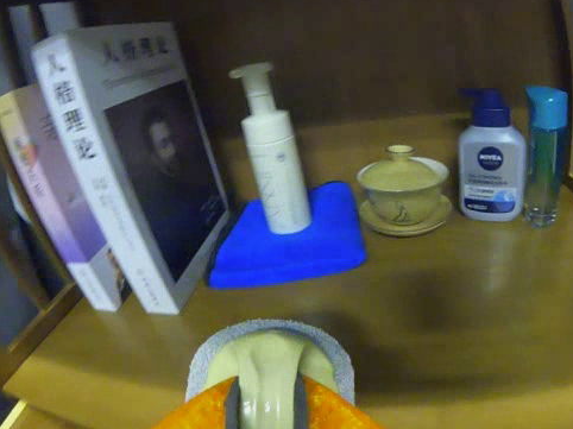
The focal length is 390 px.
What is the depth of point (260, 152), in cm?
34.2
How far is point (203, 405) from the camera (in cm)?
11.1
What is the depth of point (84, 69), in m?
0.222
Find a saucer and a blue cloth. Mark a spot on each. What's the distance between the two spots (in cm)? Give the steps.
Saucer: at (373, 221), depth ≈ 36.0 cm
Blue cloth: at (262, 257), depth ≈ 33.5 cm
Difference in the image plane ≈ 11.1 cm
Depth difference = 36.0 − 33.5 = 2.5 cm
Total distance = √(difference in the image plane² + depth difference²) = √(11.1² + 2.5²) = 11.4 cm
